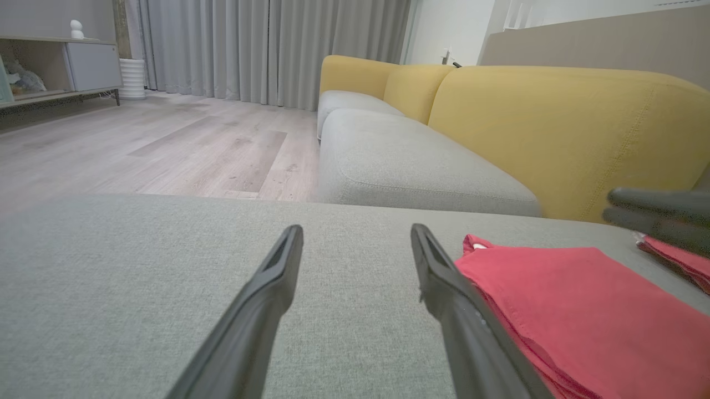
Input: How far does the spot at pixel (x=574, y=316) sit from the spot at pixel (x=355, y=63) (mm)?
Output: 2865 millimetres
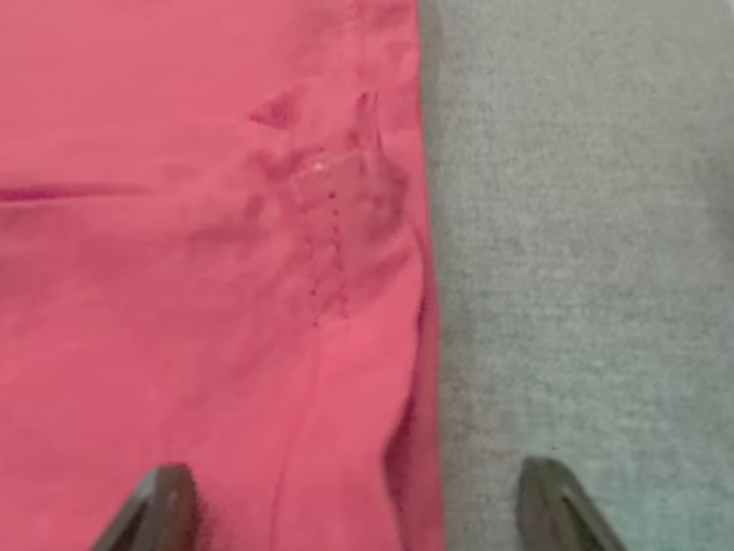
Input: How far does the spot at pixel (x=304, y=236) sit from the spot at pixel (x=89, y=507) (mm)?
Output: 52 millimetres
